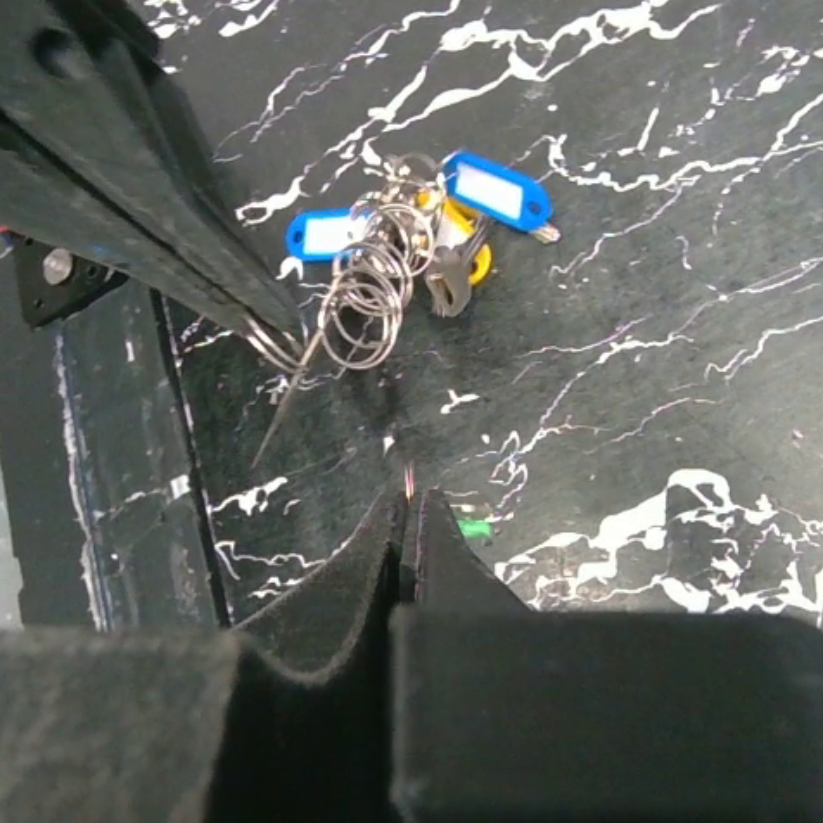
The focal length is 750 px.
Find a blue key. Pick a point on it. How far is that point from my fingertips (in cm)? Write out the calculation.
Where the fingertips would meet: pixel (409, 504), depth ≈ 14.9 cm
Blue key: pixel (491, 187), depth ≈ 28.5 cm
Ahead = object depth - fingertip depth = 28.5 - 14.9 = 13.6 cm
Right of the fingertips ≈ 2.4 cm
Down from the fingertips ≈ -10.4 cm
Total distance = sqrt(ahead^2 + right^2 + down^2) = sqrt(13.6^2 + 2.4^2 + (-10.4)^2) = 17.3 cm
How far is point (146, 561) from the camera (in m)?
0.356
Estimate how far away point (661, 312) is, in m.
0.274
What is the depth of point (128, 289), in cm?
38.6
